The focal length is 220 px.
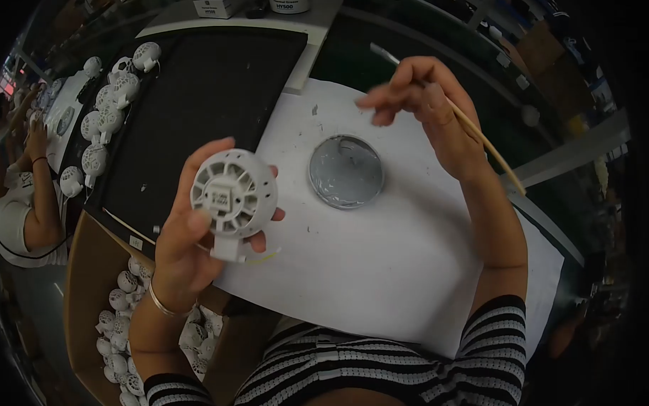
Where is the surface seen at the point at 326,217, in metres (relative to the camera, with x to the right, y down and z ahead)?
(0.003, 0.019, 0.285)

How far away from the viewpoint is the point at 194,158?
13.9cm

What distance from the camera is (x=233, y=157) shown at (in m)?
0.129

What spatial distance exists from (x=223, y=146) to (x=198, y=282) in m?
0.121

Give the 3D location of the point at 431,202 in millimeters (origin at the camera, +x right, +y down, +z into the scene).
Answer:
(158, -2, 294)

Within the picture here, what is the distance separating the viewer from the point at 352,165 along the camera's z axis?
0.288 meters

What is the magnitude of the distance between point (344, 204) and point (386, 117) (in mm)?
136

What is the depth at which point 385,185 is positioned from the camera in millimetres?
293

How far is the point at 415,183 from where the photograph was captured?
29.9cm

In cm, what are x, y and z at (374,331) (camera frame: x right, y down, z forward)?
(7.3, 17.6, 26.0)

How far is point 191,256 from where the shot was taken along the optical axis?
5.61 inches

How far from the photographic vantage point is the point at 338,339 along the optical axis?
0.988 feet

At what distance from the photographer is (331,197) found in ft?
0.899

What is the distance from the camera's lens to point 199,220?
117 millimetres

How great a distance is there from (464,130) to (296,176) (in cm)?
21.6
